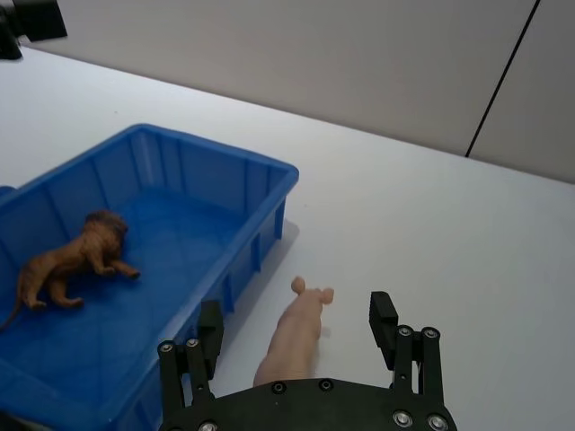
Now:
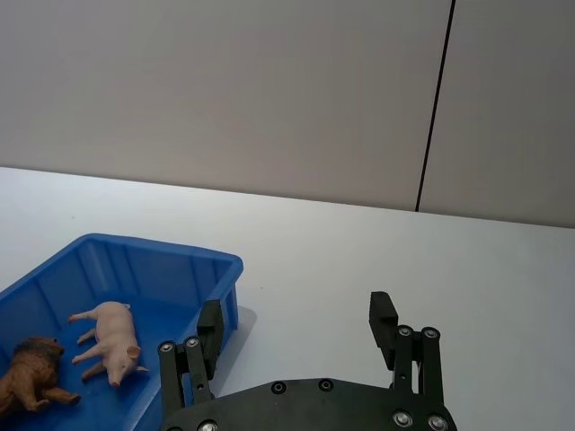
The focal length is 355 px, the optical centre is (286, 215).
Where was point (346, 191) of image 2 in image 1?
[396, 125]
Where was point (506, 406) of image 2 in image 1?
[536, 347]
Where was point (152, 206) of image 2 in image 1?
[194, 111]
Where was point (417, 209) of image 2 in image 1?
[467, 155]
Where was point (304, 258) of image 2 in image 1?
[348, 184]
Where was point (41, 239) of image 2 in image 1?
[84, 127]
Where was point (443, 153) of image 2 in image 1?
[512, 98]
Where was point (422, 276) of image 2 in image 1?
[466, 219]
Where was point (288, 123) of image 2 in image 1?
[351, 40]
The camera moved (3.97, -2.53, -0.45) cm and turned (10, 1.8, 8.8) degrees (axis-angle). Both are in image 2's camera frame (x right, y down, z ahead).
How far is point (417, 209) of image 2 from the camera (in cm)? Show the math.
In image 1: (467, 155)
Lens distortion: small
Corrected for the turn = (467, 155) rotated by (-10, -1.8, -8.8) degrees = (444, 193)
Shift in x = 444 - 417 = 27 px
Pixels from centre = 444 - 286 = 158 px
Depth = (focal length · move right - pixels from centre · move ahead) / shift = (355 · 3.97 - 158 · (-0.45)) / 27 = (1409.35 - (-71.1)) / 27 = 1480.45 / 27 = 54.8 cm
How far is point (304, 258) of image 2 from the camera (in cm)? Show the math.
In image 1: (348, 184)
Lens distortion: small
Corrected for the turn = (348, 184) rotated by (-10, -1.8, -8.8) degrees = (336, 238)
Shift in x = 336 - 304 = 32 px
Pixels from centre = 336 - 286 = 50 px
Depth = (focal length · move right - pixels from centre · move ahead) / shift = (355 · 3.97 - 50 · (-0.45)) / 32 = (1409.35 - (-22.5)) / 32 = 1431.85 / 32 = 44.7 cm
